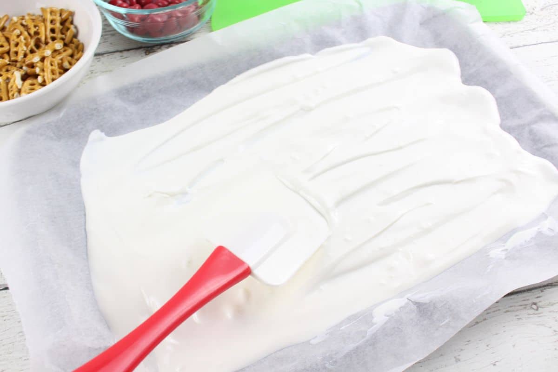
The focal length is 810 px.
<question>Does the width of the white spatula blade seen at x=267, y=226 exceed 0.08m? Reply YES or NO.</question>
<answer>NO.</answer>
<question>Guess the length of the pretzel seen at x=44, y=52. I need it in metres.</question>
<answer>About 0.03m.</answer>
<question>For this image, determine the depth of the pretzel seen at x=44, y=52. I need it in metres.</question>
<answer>About 0.54m.</answer>
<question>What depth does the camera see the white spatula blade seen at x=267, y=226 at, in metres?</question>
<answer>About 0.46m.</answer>
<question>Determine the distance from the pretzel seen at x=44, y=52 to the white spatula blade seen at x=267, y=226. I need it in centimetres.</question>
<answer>About 20cm.</answer>
